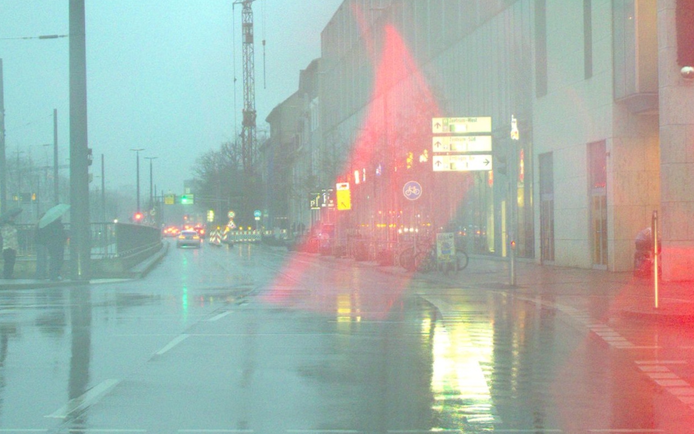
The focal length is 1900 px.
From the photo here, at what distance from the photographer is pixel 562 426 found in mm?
56382

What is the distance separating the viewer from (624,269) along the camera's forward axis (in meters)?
51.8

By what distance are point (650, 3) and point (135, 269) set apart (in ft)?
50.6

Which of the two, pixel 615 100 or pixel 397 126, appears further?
pixel 397 126

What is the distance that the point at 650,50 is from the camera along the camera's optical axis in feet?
160

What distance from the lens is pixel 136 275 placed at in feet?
163

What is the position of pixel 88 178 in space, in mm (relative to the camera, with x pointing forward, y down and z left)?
(45545, -908, 6202)

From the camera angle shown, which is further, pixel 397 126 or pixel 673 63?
pixel 397 126

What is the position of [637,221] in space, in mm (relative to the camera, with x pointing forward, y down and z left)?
(51084, 122, -7761)

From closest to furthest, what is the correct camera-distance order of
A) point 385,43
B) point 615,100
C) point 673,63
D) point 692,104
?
point 692,104 → point 673,63 → point 615,100 → point 385,43

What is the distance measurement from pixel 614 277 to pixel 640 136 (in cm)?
669

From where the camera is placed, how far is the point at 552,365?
56827 mm

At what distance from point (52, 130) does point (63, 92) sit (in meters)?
0.86

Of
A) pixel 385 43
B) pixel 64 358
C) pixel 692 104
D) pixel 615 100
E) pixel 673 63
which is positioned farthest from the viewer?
pixel 385 43

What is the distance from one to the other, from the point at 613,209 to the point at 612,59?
14.5 feet

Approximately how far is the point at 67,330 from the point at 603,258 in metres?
17.3

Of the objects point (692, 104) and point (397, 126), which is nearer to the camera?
point (692, 104)

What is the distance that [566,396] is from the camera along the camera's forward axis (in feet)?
186

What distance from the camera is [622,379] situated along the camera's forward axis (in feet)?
168

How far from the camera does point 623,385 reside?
169 feet

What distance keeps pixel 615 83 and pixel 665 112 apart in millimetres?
2435

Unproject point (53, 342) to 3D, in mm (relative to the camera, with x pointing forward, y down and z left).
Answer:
(39539, 2588, 6134)

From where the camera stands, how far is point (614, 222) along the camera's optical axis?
5659cm
